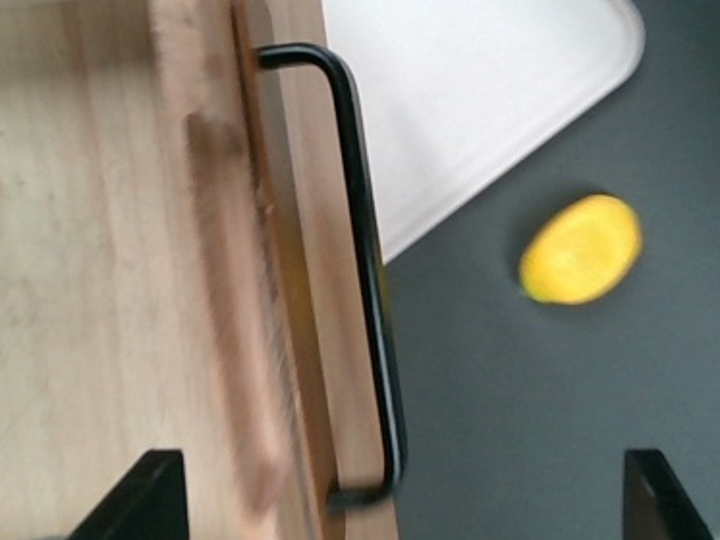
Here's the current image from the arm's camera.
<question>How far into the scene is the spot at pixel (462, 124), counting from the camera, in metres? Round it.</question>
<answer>0.50 metres</answer>
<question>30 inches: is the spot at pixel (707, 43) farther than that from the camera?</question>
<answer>no</answer>
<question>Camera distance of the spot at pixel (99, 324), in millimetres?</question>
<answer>351 millimetres</answer>
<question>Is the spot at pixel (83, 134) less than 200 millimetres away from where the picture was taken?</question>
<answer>no</answer>
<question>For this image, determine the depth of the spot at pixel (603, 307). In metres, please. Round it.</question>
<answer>0.50 metres</answer>
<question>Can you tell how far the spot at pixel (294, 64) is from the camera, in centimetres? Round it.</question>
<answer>23 centimetres</answer>
